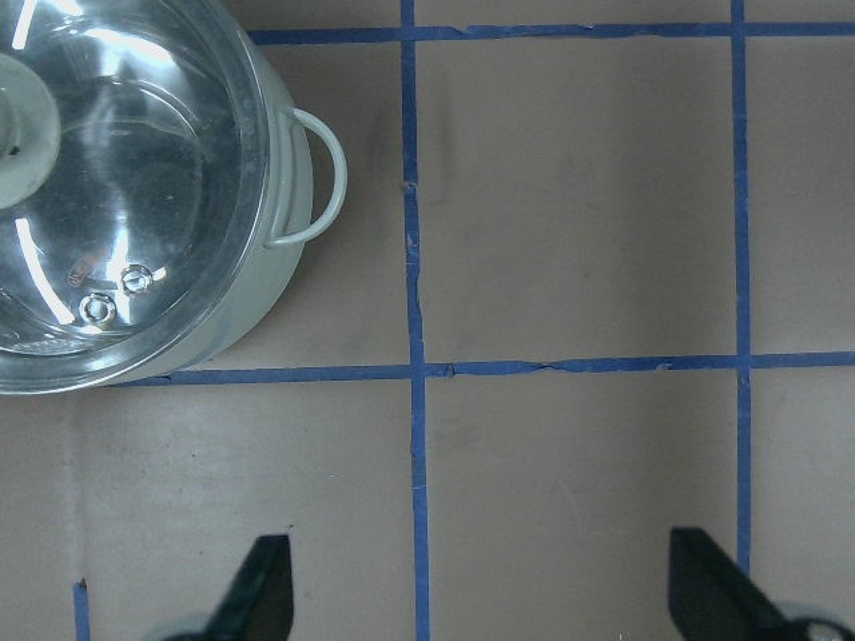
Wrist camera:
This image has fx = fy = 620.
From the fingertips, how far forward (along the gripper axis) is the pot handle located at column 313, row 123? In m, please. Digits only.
0.170
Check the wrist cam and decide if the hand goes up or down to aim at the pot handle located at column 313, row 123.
up
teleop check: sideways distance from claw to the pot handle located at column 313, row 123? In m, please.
0.072 to the left
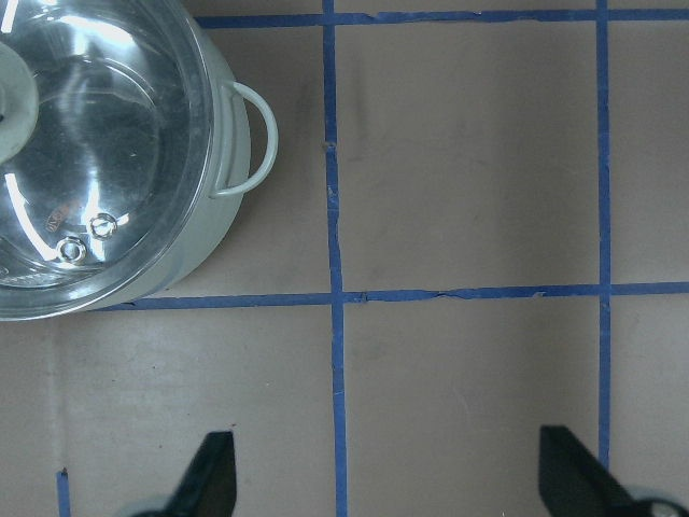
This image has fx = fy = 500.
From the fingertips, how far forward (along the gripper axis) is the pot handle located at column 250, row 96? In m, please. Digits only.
0.161
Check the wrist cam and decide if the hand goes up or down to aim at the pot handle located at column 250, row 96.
up
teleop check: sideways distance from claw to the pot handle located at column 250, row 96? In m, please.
0.071 to the left
